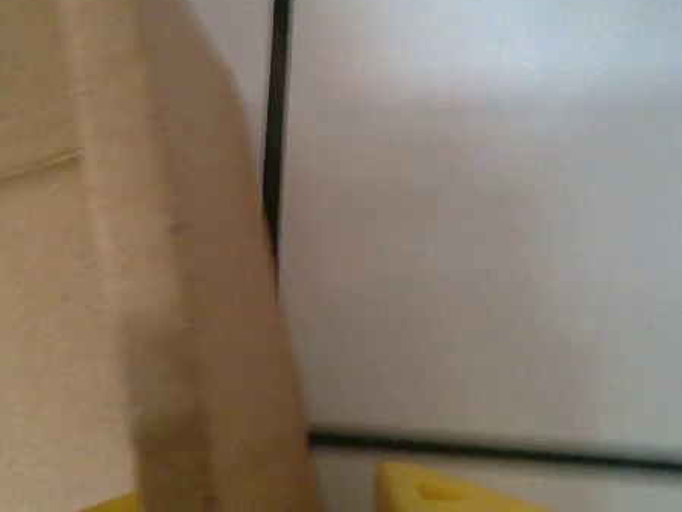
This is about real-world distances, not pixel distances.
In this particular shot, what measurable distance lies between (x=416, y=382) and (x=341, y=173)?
1.52 inches

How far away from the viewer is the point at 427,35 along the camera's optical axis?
110mm

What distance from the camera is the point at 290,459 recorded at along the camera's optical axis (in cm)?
8.7

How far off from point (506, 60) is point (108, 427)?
0.317 feet

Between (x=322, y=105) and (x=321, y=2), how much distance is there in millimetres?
20

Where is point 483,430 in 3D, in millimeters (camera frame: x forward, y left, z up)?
(99, -23, -29)

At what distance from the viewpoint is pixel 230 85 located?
0.11m

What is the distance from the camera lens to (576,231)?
4.02 inches

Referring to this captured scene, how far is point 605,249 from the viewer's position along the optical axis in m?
0.10

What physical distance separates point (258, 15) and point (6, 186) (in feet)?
0.20

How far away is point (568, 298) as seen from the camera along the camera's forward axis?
101 millimetres

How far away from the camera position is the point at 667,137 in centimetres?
10.3

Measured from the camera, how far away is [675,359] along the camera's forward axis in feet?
0.32

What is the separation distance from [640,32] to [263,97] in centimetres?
6.5

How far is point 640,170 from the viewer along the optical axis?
0.10 metres

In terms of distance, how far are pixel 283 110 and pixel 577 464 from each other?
78 mm

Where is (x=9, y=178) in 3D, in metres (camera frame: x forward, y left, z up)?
(0.114, 0.065, 0.015)

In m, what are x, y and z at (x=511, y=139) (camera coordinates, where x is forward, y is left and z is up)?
(0.106, -0.029, 0.020)
